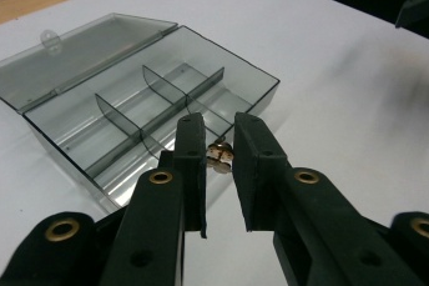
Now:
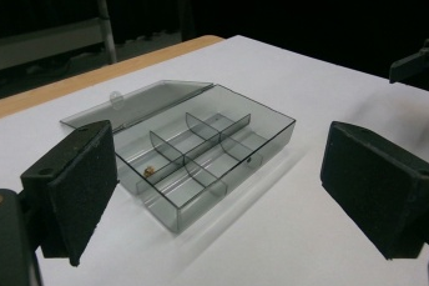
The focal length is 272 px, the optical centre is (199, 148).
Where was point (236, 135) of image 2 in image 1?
[206, 95]
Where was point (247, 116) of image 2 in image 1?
[220, 71]
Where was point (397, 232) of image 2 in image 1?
on the gripper
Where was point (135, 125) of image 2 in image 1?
[73, 88]
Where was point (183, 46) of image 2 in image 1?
out of view
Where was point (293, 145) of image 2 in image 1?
[273, 106]
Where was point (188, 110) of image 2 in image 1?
[146, 61]
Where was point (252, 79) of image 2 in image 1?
[226, 13]
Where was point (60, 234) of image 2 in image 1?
on the gripper
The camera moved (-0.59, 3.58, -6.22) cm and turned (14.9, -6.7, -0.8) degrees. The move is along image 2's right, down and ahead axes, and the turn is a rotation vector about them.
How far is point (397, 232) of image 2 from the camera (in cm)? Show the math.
Same point in image 1: it moves with the camera, so can't triangulate
Estimated depth ≈ 7.3 cm
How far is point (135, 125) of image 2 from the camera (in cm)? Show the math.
Same point in image 1: (73, 88)
Lens distortion: small
Without the rotation = (73, 88) rotated by (-14.9, 6.7, 0.8) degrees = (113, 159)
Shift in y = 159 − 125 = 34 px
Pixels from centre = 159 − 148 = 11 px
Depth = (focal length × move down − pixels from centre × move ahead) ÷ shift = (272 × 3.58 − 11 × (-6.22)) ÷ 34 = (973.76 − (-68.42)) ÷ 34 = 1042.18 ÷ 34 = 30.7 cm
